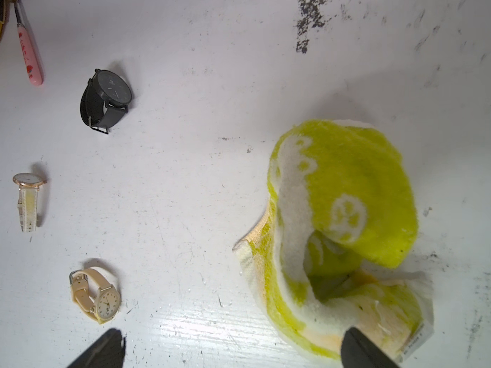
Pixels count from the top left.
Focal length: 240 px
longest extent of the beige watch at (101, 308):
7.6 cm
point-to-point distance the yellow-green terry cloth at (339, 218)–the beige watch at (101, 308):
27.7 cm
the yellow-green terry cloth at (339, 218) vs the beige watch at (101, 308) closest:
the yellow-green terry cloth
